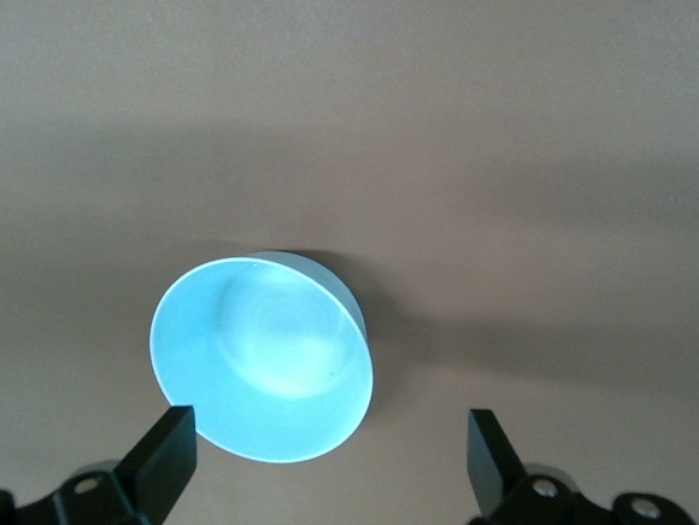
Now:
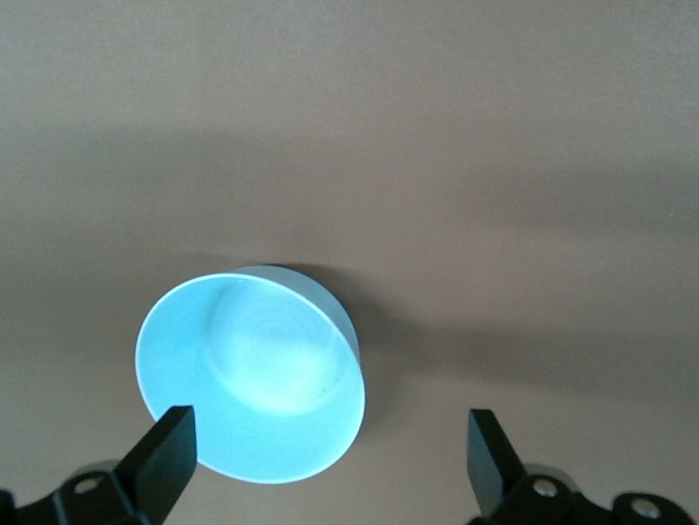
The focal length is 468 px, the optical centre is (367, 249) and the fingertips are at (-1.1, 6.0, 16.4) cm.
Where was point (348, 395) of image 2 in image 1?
[355, 378]
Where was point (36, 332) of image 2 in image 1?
[50, 318]
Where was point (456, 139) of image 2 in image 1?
[461, 127]
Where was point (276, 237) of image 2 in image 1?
[286, 224]
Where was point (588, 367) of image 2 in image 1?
[591, 358]
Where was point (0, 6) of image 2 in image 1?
out of view
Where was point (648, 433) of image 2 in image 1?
[650, 425]
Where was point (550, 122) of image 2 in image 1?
[553, 109]
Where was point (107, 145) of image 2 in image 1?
[120, 134]
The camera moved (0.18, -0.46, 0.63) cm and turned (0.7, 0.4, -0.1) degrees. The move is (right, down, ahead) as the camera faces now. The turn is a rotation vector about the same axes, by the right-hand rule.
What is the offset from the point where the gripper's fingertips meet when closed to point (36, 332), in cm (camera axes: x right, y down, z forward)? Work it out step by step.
In image 1: (50, 318)
Lens distortion: small, but the point shifts too little to triangulate reliably
Estimated depth ≈ 29.8 cm
Right of the camera ≈ -21.3 cm
Down from the camera ≈ 5.4 cm
From the fingertips = (right, down, depth) - fingertips = (-21.3, 5.4, 29.8) - (-1.1, 6.0, 16.4) = (-20.2, -0.6, 13.4) cm
If I closed now, would that point be between the fingertips? no
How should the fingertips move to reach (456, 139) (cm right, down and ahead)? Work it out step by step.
In image 1: (461, 127)
Lens distortion: small
With the camera's turn undone = (461, 127) rotated by (-0.7, -0.4, 0.1) degrees = (458, 133)
Parallax in y = 133 - 139 = -6 px, too small to triangulate
Estimated depth ≈ 22.1 cm
Right of the camera = (x - centre x) × depth / focal length = (456 - 367) × 22.1 / 468 = 4.2 cm
Down from the camera = (y - centre y) × depth / focal length = (139 - 249) × 22.1 / 468 = -5.2 cm
From the fingertips = (right, down, depth) - fingertips = (4.2, -5.2, 22.1) - (-1.1, 6.0, 16.4) = (5.3, -11.2, 5.7) cm
If I closed now, would that point be between the fingertips? no
